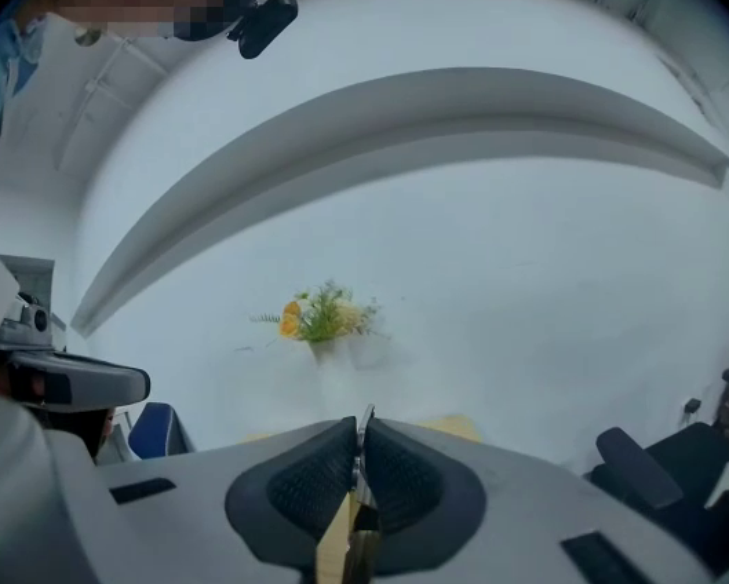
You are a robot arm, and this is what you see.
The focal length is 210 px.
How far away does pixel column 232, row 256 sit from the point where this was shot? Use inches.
About 23.8 inches.
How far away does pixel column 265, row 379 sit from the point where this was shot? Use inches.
About 20.8 inches.
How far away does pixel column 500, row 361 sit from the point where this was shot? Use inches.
About 16.2 inches.
